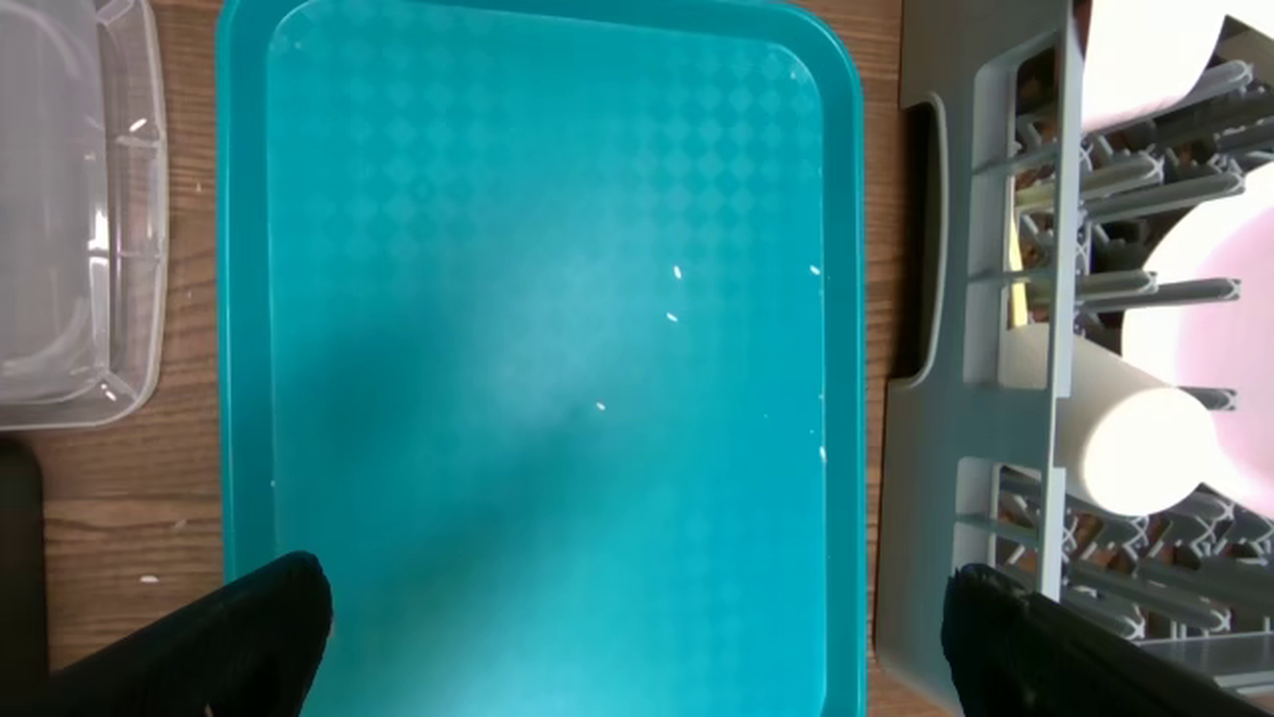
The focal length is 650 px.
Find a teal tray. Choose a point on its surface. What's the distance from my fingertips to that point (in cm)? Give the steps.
Where the fingertips would meet: at (632, 589), depth ≈ 9.5 cm
Teal tray: at (542, 210), depth ≈ 31.1 cm
Ahead = object depth - fingertip depth = 31.1 - 9.5 = 21.6 cm
Right of the fingertips ≈ -4.5 cm
Down from the fingertips ≈ -10.6 cm
Total distance = sqrt(ahead^2 + right^2 + down^2) = sqrt(21.6^2 + (-4.5)^2 + (-10.6)^2) = 24.5 cm
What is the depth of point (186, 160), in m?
0.28
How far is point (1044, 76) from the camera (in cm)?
28.7
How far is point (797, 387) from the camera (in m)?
0.35
